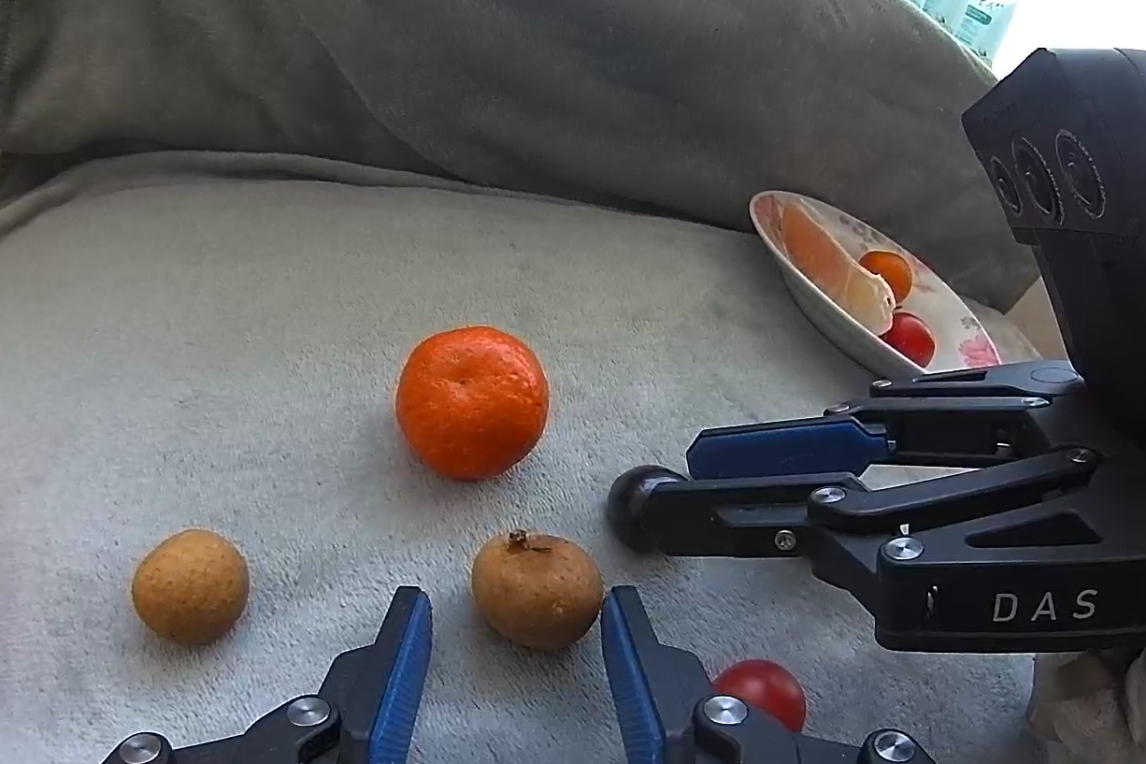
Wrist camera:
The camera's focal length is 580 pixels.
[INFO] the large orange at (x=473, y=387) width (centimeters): 3.9
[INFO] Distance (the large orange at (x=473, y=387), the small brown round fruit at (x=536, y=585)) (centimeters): 5.1
